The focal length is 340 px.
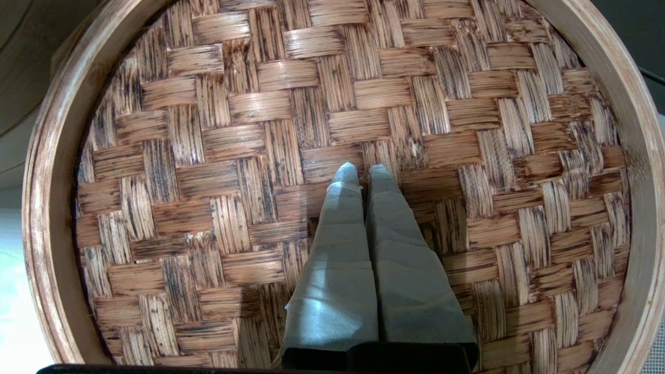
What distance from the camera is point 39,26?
134 millimetres

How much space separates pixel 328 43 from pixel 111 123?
0.096 meters

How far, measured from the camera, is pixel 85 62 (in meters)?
0.132

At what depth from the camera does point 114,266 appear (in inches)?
5.50

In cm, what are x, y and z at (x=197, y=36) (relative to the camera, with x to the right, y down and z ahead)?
(-5.7, -6.5, 14.1)

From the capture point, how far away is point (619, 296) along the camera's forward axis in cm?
15.3

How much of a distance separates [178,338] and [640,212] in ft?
0.678

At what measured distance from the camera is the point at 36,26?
13.2cm

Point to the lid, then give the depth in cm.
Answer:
(234,129), 13.6 cm

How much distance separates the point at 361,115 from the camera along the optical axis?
139mm

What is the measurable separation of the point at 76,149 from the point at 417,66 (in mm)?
146

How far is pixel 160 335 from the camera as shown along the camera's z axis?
0.455 feet

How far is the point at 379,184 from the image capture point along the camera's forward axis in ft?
0.409

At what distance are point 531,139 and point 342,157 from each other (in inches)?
3.24

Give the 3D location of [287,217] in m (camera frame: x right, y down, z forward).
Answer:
(-0.018, 0.010, 0.136)
